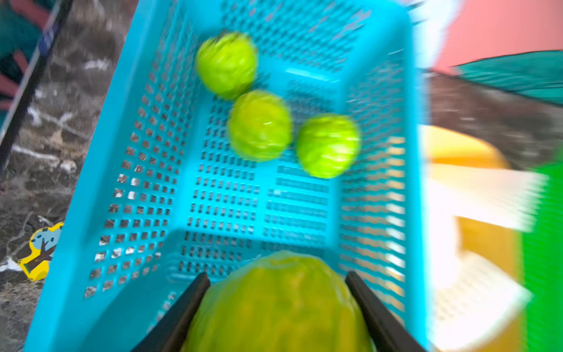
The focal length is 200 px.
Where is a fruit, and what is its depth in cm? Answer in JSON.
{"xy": [261, 319], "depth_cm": 6.0}
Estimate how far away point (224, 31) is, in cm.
25.1
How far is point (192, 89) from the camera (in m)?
0.243
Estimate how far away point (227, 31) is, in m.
0.251
